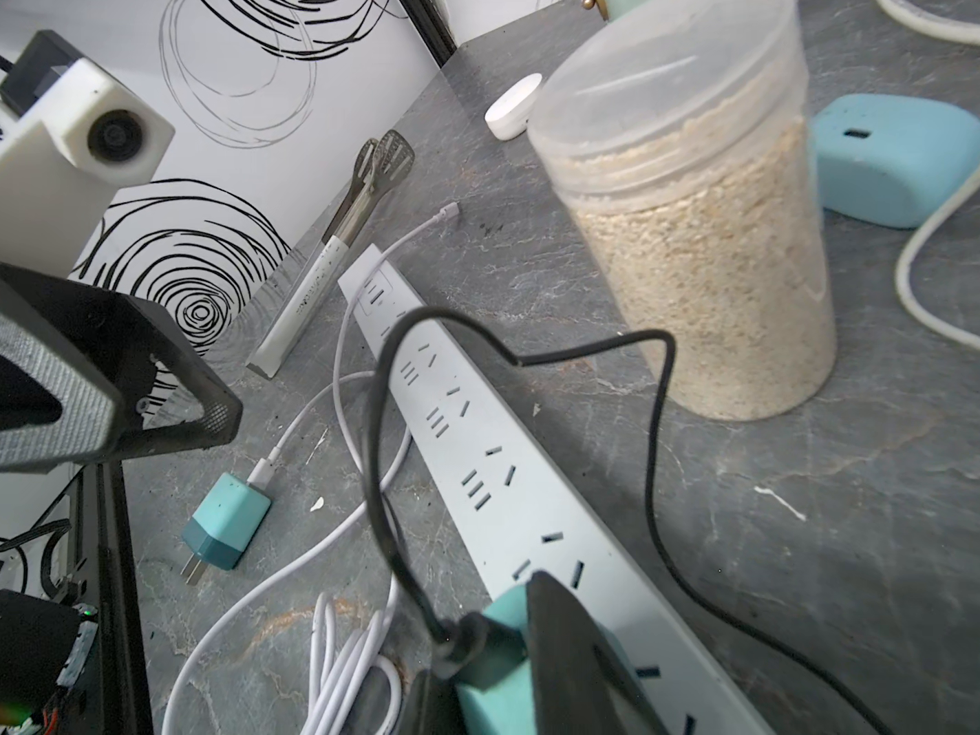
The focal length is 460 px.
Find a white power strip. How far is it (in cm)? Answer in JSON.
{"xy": [526, 524], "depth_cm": 16.0}
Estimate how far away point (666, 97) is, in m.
0.11
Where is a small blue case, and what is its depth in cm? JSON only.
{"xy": [902, 148], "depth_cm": 17.0}
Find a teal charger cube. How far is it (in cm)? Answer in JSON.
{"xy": [223, 524], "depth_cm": 29.4}
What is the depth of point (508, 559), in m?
0.16
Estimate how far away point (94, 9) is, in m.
0.50
